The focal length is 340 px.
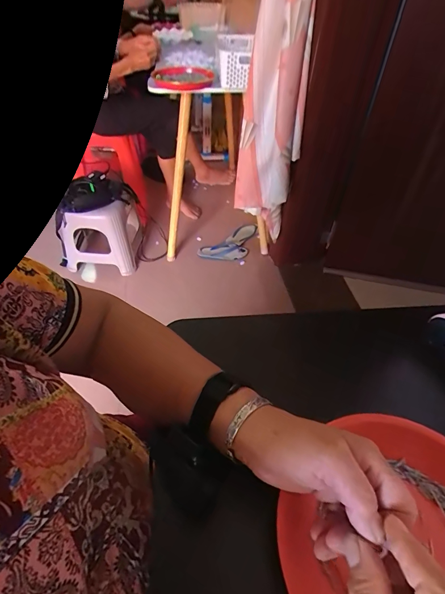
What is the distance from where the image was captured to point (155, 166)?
2200mm

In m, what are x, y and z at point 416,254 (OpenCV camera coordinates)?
(0.804, -0.178, 1.429)

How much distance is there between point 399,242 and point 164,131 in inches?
45.62

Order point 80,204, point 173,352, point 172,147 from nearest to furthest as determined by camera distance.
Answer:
point 173,352, point 80,204, point 172,147

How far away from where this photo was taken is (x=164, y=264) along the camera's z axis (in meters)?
1.850

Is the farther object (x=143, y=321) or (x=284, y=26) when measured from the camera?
(x=284, y=26)

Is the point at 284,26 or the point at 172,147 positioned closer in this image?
the point at 284,26

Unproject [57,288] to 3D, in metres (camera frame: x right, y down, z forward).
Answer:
(-0.151, -0.008, 0.314)

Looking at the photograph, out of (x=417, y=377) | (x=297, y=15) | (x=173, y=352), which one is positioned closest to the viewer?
(x=173, y=352)

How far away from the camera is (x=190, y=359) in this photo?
0.334 m

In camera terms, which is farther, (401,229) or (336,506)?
(401,229)

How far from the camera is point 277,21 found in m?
0.916

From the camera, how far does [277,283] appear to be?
1675 mm

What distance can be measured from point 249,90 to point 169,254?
75.7 centimetres

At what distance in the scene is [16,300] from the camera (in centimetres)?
27.4

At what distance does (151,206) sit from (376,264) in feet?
3.986

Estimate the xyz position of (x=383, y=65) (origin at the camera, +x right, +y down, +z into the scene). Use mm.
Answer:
(475, -682, 1013)

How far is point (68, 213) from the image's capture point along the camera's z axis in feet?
4.335

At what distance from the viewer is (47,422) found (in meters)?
0.244

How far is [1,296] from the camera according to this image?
26.2 cm

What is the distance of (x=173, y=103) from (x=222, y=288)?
887mm

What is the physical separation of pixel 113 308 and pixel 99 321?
20 millimetres

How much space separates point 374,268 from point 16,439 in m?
1.553
